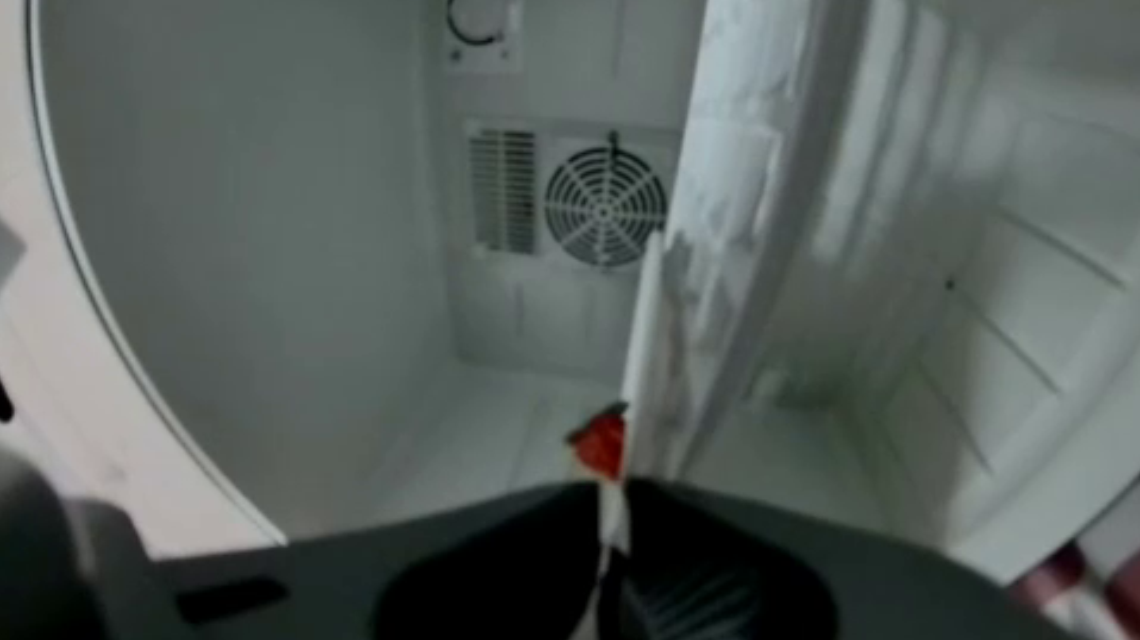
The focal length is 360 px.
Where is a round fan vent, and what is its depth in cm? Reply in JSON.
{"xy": [608, 198], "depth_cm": 21.8}
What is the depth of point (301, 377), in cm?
14.8
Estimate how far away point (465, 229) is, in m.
0.250
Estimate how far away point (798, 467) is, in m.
0.265
